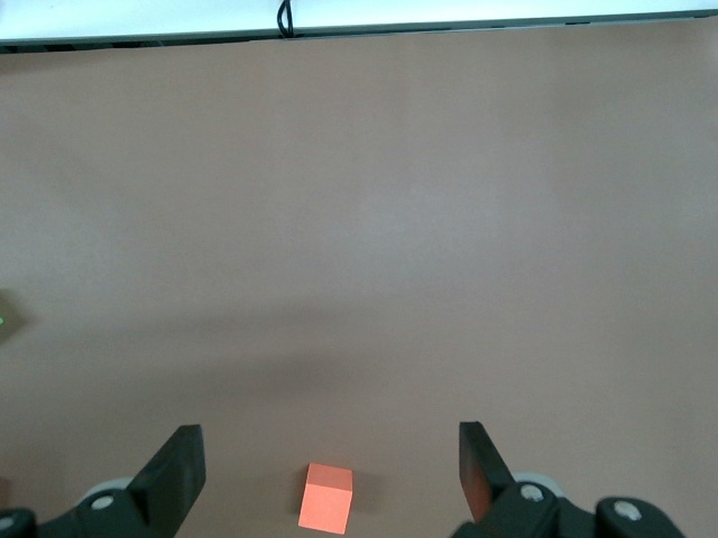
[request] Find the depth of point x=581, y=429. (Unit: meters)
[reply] 0.627m
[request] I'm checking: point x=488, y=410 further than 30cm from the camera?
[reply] yes
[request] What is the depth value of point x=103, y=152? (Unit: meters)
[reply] 0.604m
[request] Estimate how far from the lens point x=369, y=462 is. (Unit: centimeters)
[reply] 62.3cm
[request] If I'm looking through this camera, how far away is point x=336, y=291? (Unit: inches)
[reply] 24.2in
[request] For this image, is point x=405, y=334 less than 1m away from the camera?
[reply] yes
